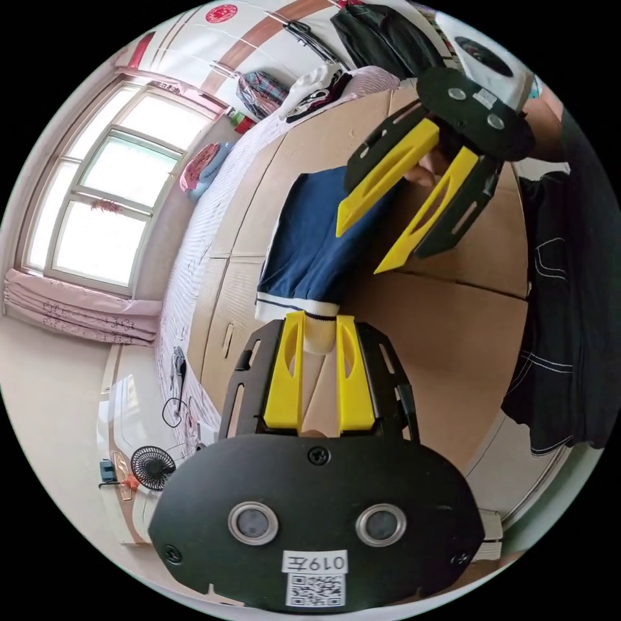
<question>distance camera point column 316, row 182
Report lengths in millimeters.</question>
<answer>354mm.</answer>
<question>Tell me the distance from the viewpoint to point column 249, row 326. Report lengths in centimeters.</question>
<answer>45.9cm.</answer>
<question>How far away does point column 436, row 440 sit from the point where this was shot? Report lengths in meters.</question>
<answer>0.174m.</answer>
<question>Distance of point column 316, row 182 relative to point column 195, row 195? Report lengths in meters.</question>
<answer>2.289m.</answer>
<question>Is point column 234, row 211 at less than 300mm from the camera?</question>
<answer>No.</answer>
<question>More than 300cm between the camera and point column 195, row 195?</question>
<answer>No.</answer>
